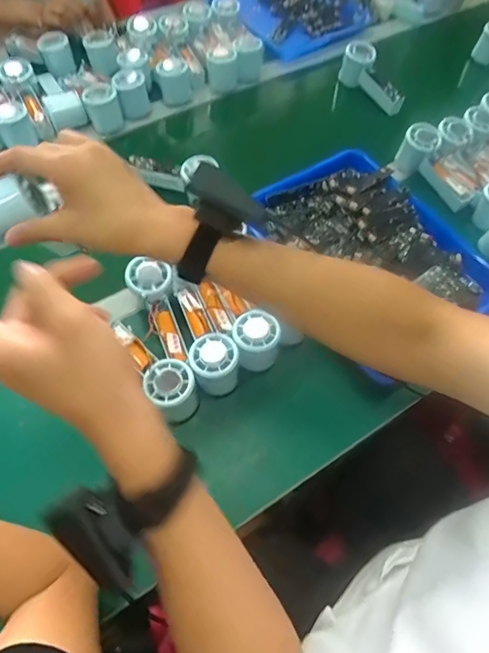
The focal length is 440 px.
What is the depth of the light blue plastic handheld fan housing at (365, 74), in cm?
81.3
